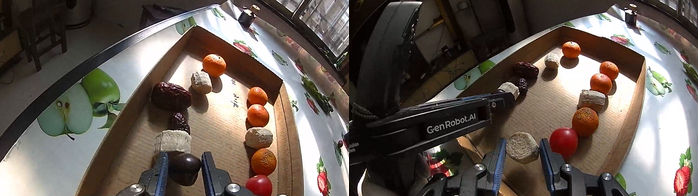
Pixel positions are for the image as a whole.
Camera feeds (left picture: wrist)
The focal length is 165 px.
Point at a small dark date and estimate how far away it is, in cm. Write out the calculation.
Location: (179, 122)
Edge pixels: (168, 119), (188, 124)
Size in pixels = √((188 - 168)² + (124 - 119)²) = 21 px
Real size ≈ 2.0 cm
Depth = focal length × real size / size in pixels = 165 × 2.0 / 21 = 15.7 cm
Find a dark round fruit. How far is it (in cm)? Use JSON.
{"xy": [186, 170], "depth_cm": 10.9}
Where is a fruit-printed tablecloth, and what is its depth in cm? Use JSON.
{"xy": [60, 147], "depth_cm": 10.8}
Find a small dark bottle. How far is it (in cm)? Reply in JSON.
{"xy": [247, 14], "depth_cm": 50.7}
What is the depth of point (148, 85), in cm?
16.3
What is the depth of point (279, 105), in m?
0.26
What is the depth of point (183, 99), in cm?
17.1
